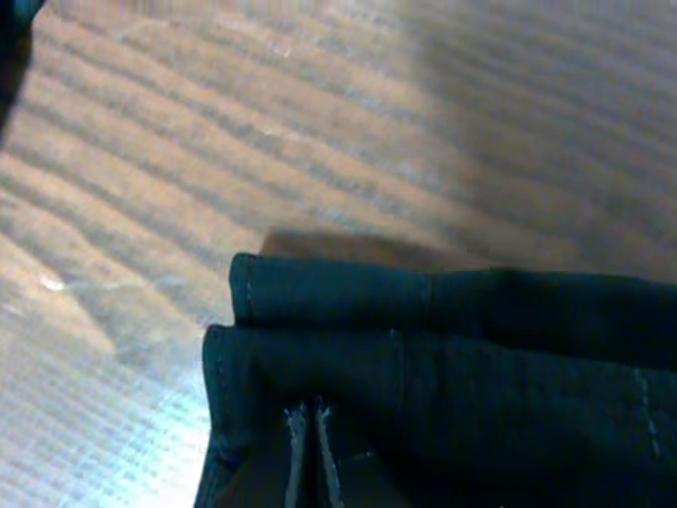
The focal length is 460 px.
depth reading for the surface at (392, 302): 0.108 m
measured depth of the surface at (248, 278): 0.107 m
the surface at (110, 486) depth (from camera): 0.108 m
the surface at (389, 243) observed depth: 0.112 m
